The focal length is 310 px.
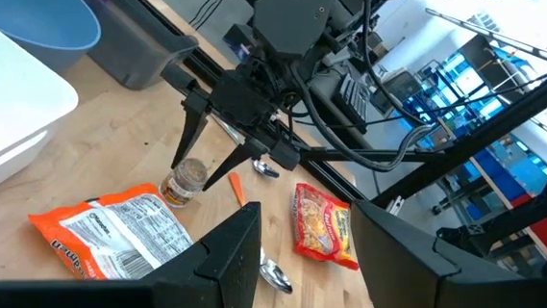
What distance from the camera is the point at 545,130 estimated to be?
13.638 ft

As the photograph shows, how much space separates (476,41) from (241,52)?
10.634 ft

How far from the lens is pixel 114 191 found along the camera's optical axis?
0.332 m

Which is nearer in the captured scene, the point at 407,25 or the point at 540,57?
the point at 540,57

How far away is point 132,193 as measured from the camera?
0.329 metres

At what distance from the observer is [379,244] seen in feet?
0.271

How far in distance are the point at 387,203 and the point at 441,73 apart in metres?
4.450

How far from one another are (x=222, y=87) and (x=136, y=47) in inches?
7.15

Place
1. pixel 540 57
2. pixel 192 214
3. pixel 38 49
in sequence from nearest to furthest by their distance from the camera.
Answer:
pixel 38 49 → pixel 192 214 → pixel 540 57

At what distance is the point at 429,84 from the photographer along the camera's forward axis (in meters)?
4.479

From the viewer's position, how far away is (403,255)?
2.78 inches

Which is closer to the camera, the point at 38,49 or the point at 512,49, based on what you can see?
the point at 38,49

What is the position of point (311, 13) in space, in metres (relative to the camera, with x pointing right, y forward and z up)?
(0.033, 0.270, 0.121)

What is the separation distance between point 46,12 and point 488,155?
4.534 metres

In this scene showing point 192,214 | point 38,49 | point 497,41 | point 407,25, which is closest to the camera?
point 38,49

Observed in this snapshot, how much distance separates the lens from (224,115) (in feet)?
1.085

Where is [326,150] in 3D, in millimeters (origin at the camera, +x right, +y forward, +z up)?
(116, 684, 7)

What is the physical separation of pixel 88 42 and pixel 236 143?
0.275 m

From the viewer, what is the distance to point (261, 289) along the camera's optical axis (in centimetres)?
38.8

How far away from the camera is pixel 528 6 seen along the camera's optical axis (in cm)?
369.7

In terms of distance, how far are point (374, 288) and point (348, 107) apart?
2.958 feet

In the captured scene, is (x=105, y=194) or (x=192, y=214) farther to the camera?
(x=192, y=214)

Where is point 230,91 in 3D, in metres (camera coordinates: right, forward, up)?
(-0.042, 0.303, 0.060)
